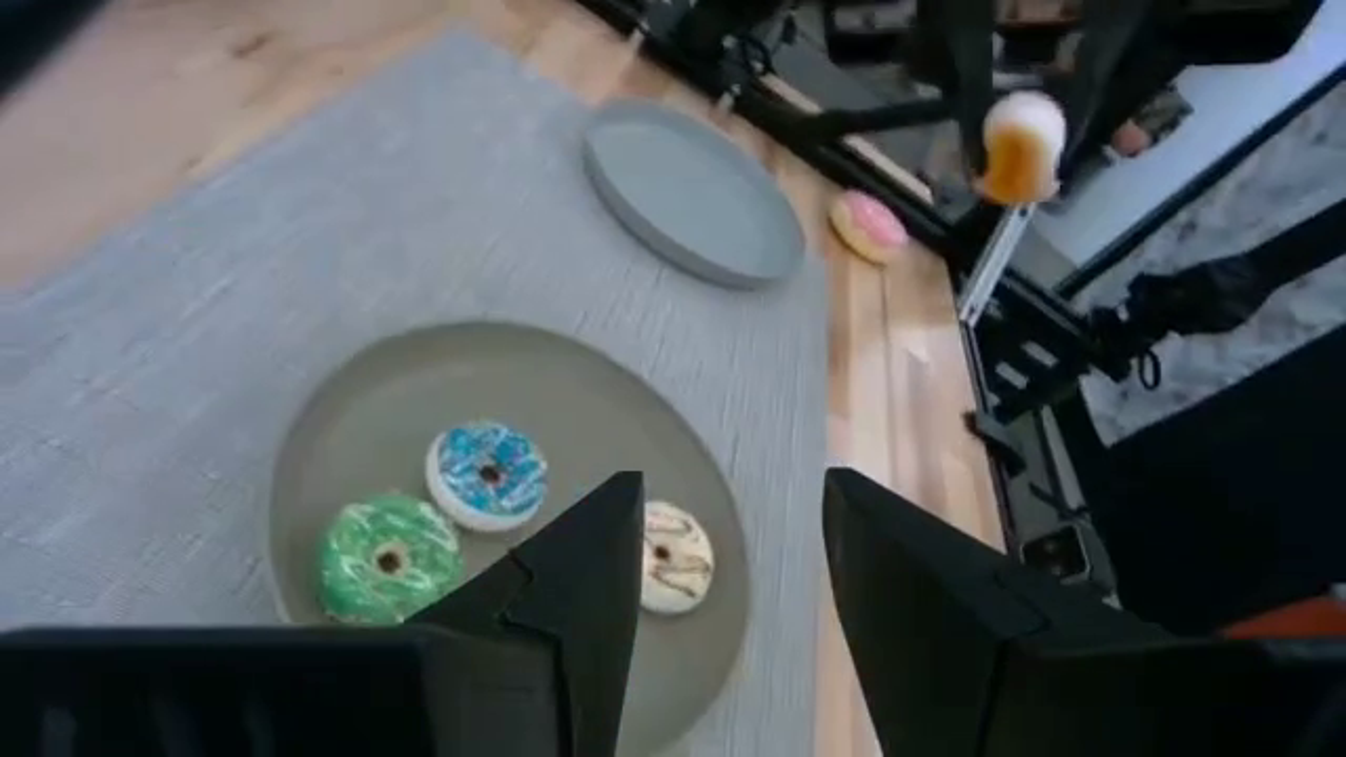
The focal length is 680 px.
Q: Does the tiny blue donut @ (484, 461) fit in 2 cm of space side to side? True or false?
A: False
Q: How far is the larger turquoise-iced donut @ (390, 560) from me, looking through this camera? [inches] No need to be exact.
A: Approximately 9 in
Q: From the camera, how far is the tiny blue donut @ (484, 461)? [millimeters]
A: Approximately 278 mm
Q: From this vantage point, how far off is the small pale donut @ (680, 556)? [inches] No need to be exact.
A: Approximately 12 in
